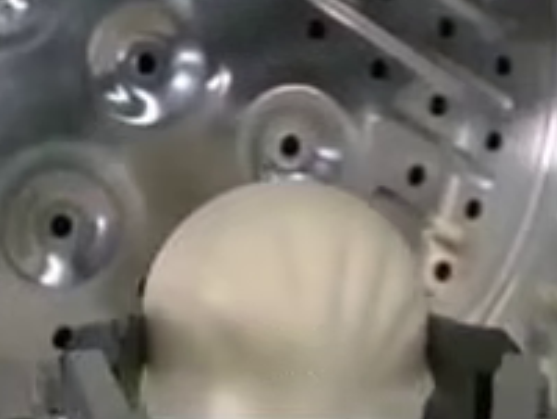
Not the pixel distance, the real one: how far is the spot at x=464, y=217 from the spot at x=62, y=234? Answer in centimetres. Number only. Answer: 12.8
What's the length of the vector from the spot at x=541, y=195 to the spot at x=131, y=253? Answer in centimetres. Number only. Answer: 13.3
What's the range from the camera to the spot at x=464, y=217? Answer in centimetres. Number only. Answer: 29.8
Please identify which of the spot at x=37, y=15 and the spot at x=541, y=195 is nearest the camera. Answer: spot at x=37, y=15
